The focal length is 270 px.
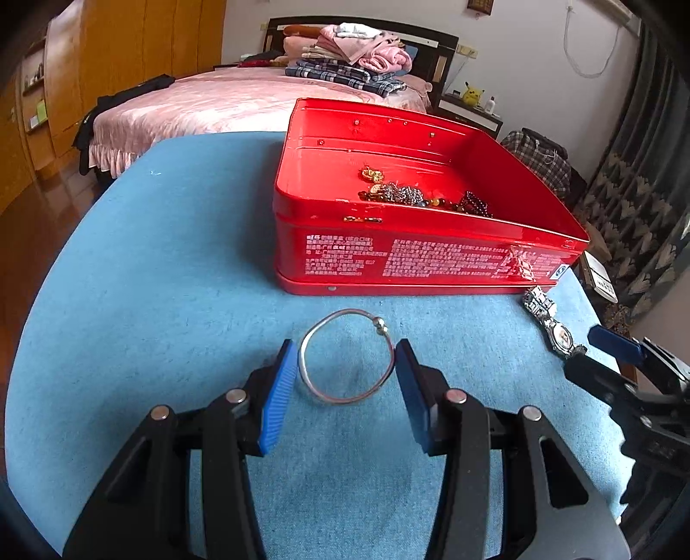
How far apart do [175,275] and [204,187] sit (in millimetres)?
114

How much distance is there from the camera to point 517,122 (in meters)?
1.561

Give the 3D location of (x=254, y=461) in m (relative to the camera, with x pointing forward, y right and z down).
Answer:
(0.095, -0.042, 0.081)

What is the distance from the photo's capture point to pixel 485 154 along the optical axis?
279mm

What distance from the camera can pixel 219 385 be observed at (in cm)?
11.5

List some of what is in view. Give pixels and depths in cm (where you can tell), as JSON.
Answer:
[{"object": "silver wristwatch", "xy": [550, 323], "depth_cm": 16.8}, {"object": "silver bangle", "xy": [346, 356]}, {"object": "blue tabletop", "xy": [172, 280], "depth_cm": 14.8}, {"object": "open red tin", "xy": [413, 254], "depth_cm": 14.0}]

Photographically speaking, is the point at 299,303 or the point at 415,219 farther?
the point at 299,303

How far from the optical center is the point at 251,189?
224mm

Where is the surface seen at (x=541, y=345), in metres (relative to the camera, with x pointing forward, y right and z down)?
(0.161, 0.149, 0.048)

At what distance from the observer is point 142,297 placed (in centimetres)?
13.6

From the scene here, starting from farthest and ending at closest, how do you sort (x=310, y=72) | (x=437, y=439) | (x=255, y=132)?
(x=310, y=72) > (x=255, y=132) > (x=437, y=439)

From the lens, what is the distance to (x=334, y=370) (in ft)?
0.434

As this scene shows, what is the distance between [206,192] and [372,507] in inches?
10.53

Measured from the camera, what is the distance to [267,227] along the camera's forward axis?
0.194 metres

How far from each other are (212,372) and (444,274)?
0.472ft

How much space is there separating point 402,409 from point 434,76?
2.390m

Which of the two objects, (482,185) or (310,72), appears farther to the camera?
(310,72)

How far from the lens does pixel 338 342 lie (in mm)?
143
